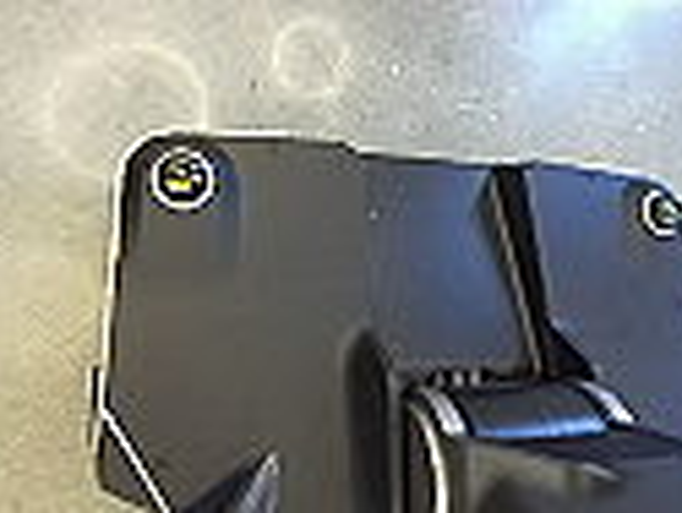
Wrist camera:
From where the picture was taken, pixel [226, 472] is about 39.7 cm away.
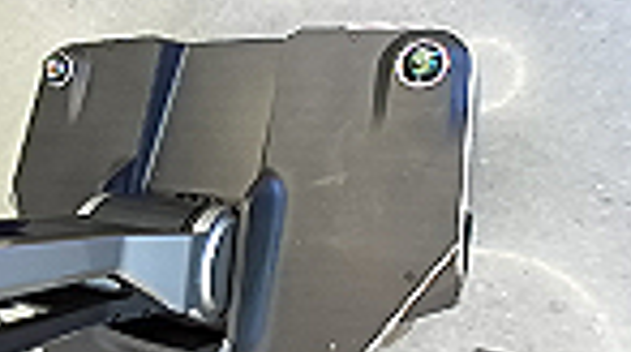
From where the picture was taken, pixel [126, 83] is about 55.5 cm away.
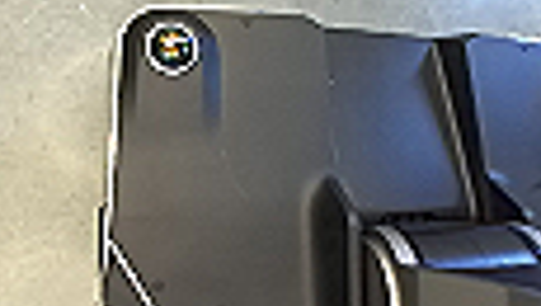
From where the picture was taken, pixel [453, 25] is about 90.2 cm away.
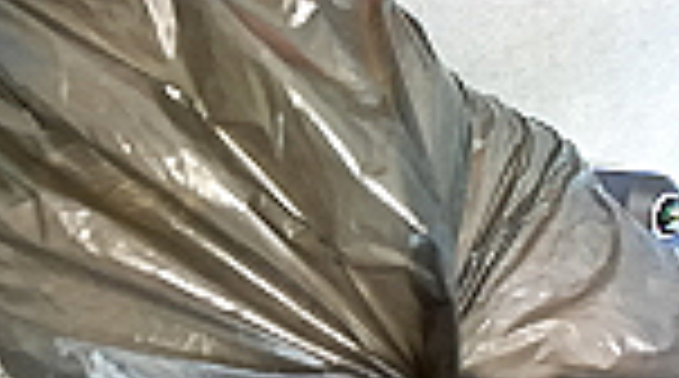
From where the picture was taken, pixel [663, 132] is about 96.4 cm away.
